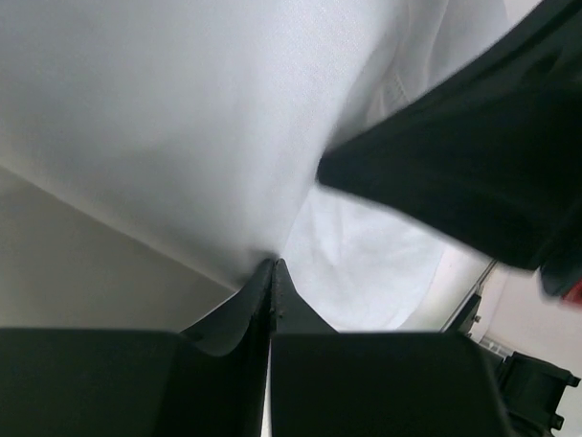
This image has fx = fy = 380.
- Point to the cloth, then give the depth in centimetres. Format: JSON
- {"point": [172, 114], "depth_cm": 9.7}
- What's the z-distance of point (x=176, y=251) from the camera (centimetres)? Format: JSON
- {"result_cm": 11.6}
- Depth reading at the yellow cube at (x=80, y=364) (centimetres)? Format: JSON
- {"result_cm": null}
